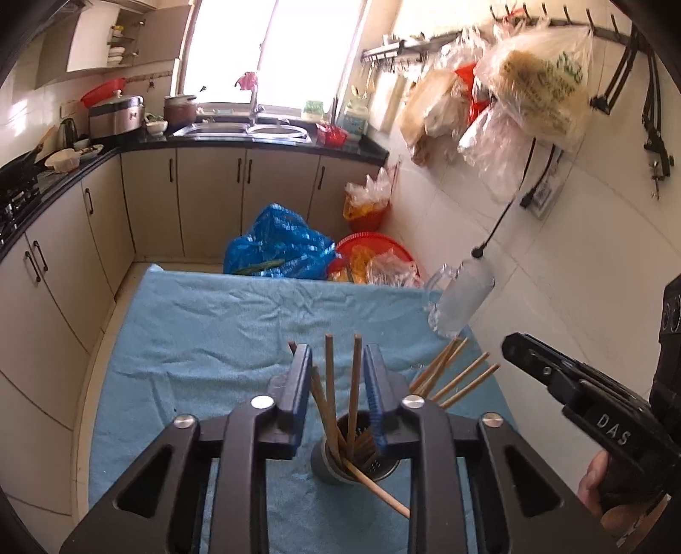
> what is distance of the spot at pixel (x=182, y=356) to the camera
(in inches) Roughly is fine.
about 13 inches
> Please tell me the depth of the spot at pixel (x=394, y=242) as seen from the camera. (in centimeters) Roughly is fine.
about 94 centimeters
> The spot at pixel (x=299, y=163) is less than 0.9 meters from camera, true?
no
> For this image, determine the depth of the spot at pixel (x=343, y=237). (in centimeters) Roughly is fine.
about 154 centimeters
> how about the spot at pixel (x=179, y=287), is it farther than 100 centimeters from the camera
no
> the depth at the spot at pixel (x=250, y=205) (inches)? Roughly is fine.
about 51 inches
